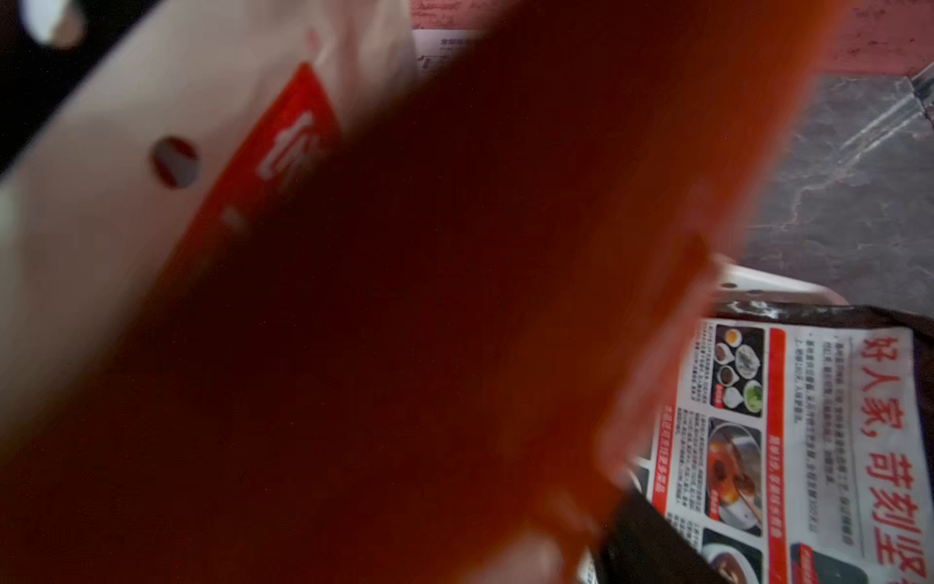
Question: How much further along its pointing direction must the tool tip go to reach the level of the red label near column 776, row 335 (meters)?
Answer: Roughly 0.093 m ahead of the tips.

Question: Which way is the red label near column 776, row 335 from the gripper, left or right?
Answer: Right, no doubt.

